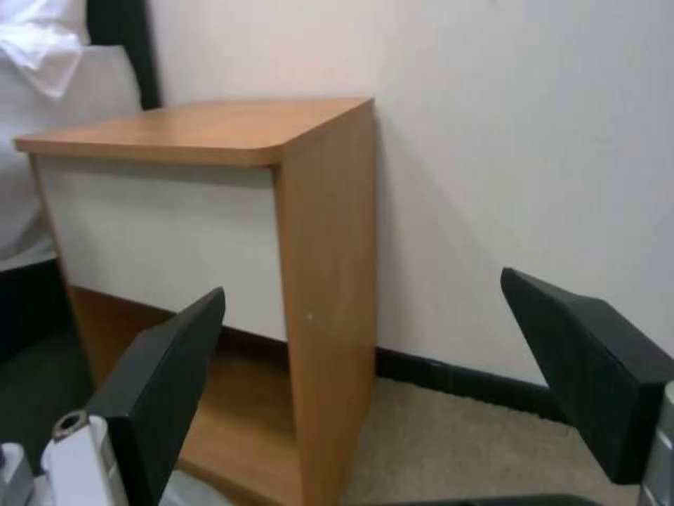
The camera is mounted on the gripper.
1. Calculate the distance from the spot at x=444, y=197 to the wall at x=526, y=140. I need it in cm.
~14.0 centimeters
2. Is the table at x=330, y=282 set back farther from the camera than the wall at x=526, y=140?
no
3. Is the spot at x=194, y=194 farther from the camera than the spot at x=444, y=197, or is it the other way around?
the spot at x=444, y=197
